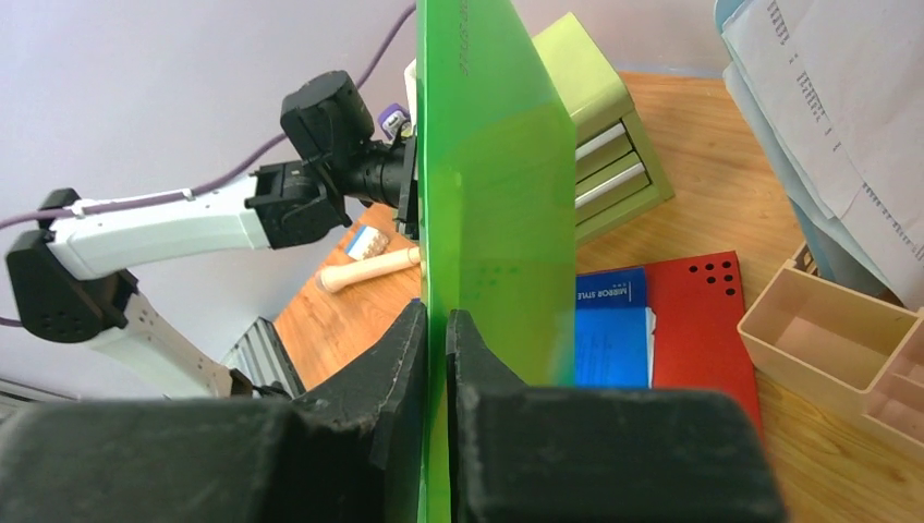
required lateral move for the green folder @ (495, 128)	Right.
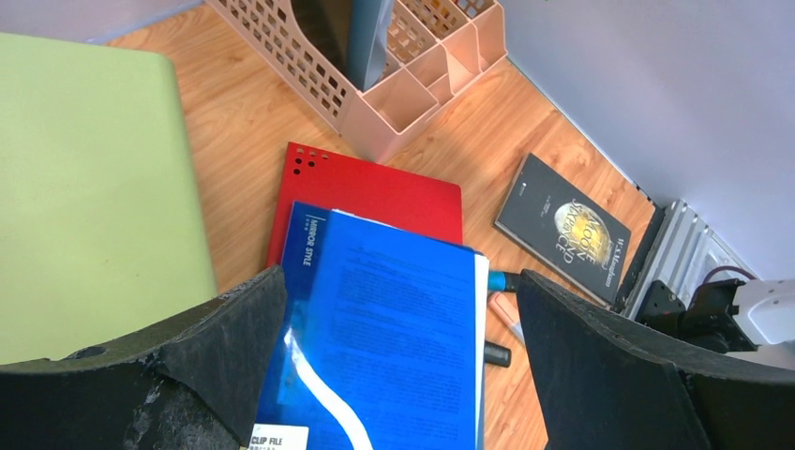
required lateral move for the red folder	Left.
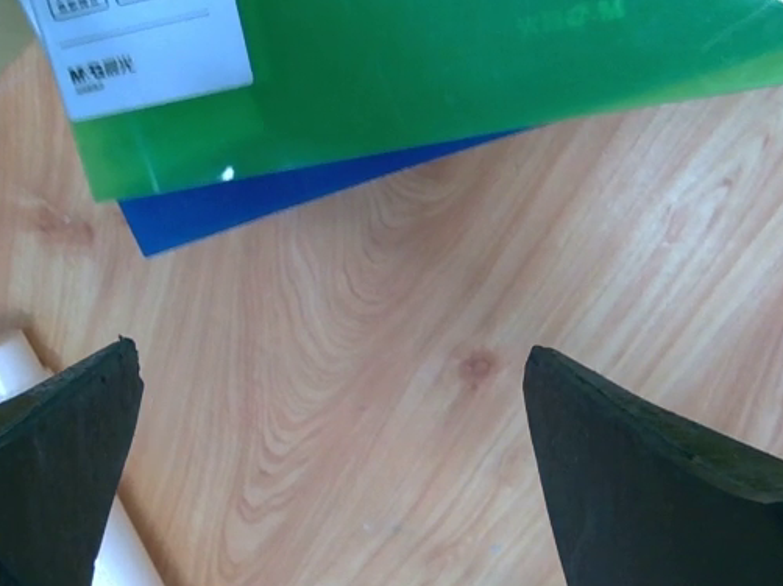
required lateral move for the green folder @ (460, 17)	Right.
